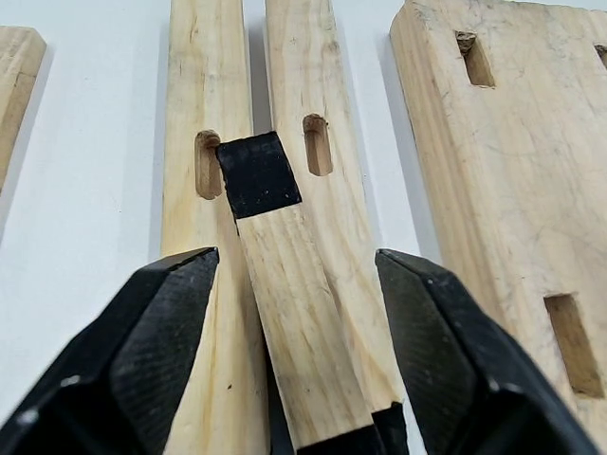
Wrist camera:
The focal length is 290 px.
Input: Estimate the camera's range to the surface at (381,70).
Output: About 168 millimeters
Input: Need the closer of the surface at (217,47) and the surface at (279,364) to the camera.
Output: The surface at (279,364)
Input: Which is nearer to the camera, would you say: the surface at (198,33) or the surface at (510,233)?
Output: The surface at (510,233)
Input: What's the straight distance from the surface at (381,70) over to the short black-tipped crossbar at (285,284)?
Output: About 144 millimeters
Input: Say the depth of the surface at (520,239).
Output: About 115 millimeters
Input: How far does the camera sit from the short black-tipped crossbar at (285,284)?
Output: About 98 millimeters
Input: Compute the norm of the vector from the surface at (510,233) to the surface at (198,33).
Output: About 164 millimeters
